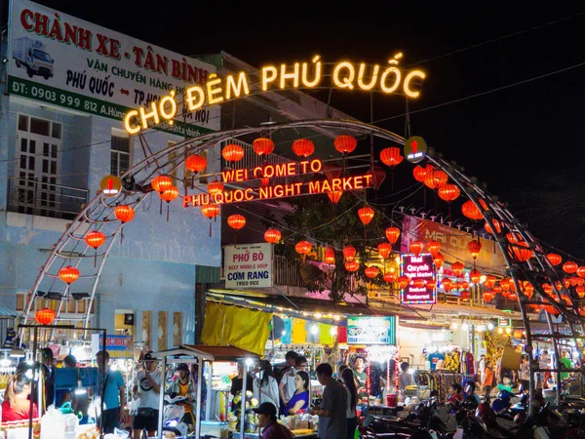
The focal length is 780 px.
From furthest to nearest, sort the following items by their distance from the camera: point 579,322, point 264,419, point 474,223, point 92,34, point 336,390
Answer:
point 474,223
point 92,34
point 579,322
point 336,390
point 264,419

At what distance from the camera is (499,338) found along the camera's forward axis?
43.2 metres

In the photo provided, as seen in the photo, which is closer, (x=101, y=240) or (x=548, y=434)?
(x=548, y=434)

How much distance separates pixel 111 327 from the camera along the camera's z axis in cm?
2192

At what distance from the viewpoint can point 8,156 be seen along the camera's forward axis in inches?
770

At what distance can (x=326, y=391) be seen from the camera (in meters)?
11.8

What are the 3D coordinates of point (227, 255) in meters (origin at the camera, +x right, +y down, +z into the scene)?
(-2.01, 1.10, 24.27)

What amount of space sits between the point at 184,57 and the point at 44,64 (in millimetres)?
4930

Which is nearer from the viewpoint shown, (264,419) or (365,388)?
(264,419)

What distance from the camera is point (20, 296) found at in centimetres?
2000

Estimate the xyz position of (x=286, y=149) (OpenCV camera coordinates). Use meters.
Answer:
(-0.27, -2.92, 32.69)

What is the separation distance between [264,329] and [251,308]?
3.09 feet

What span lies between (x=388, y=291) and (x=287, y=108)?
10002 millimetres

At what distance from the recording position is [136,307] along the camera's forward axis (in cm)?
2308

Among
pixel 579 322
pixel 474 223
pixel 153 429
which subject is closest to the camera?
pixel 153 429

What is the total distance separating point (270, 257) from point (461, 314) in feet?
51.8

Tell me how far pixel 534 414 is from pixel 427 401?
4885mm

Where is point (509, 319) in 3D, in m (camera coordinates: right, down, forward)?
(11.07, 5.10, 39.88)

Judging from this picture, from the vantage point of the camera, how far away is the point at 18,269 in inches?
779

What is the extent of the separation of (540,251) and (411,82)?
6.26m

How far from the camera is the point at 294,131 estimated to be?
107ft

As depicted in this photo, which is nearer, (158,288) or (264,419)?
(264,419)

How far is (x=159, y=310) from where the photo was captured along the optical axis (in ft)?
78.6
